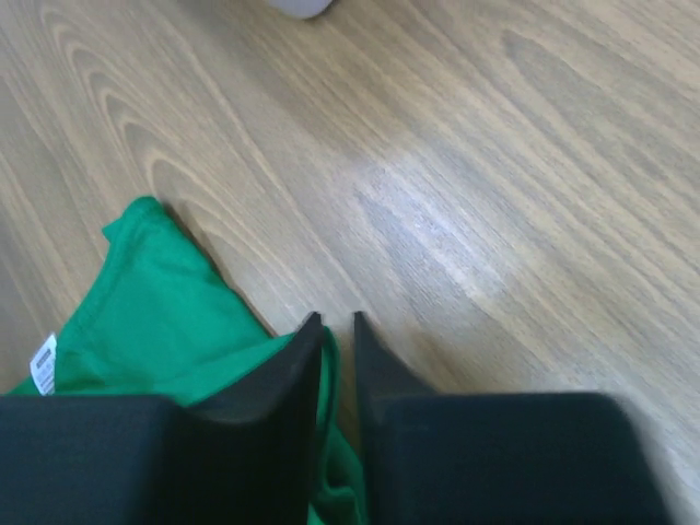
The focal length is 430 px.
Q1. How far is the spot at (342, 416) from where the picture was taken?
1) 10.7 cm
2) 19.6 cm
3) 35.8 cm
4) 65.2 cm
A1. 2

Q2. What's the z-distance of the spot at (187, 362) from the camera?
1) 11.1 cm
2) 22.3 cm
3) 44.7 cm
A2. 2

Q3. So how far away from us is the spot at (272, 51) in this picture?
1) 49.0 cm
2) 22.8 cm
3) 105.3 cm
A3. 2

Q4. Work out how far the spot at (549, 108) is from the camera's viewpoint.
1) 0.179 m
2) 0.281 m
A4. 1

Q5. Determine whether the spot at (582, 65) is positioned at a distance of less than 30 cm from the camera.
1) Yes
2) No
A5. 1

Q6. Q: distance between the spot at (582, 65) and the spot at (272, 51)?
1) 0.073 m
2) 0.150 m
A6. 2

